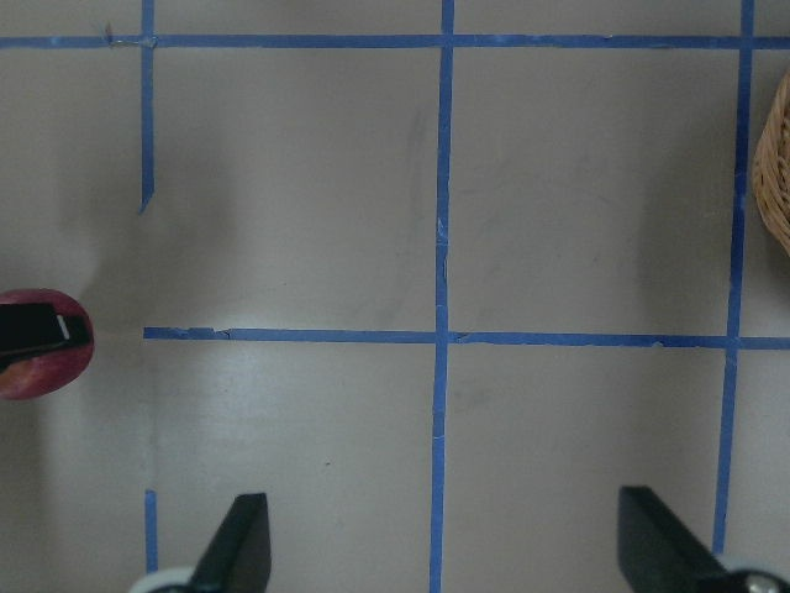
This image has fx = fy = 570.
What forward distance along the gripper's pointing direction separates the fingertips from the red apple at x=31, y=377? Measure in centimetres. About 21.4 cm along the axis.
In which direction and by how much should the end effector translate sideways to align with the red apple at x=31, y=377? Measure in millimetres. 253 mm left.
